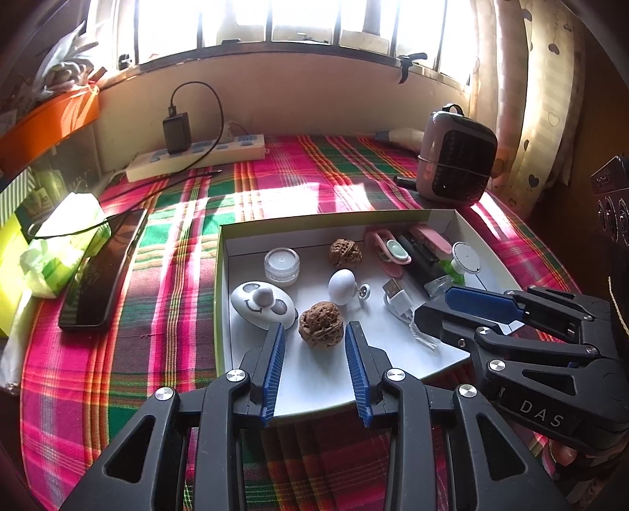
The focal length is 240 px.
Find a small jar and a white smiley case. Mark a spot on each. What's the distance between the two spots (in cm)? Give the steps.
Small jar: pixel (282, 266), depth: about 17.7 cm
White smiley case: pixel (262, 304), depth: about 14.6 cm
Gap in the image plane: about 2.5 cm
Depth gap = 17.7 - 14.6 = 3.1 cm
Total distance = sqrt(gap in the image plane^2 + depth gap^2) = sqrt(2.5^2 + 3.1^2) = 4.0 cm
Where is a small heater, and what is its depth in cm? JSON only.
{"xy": [455, 157], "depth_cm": 25.2}
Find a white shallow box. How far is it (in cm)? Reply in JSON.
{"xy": [315, 388], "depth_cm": 13.5}
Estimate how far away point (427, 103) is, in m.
0.459
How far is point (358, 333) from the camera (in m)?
0.106
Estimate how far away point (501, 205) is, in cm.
35.6
